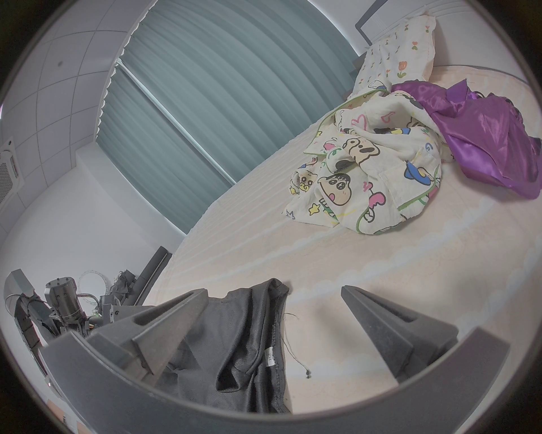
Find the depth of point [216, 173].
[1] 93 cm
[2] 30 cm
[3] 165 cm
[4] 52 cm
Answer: 3
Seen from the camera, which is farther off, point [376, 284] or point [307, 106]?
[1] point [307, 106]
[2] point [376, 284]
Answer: 1
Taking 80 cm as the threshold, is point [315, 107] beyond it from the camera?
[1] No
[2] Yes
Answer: 2
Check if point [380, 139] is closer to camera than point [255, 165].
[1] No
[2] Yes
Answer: 2
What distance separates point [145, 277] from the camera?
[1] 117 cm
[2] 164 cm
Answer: 2
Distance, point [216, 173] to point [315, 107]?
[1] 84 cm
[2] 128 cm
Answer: 2
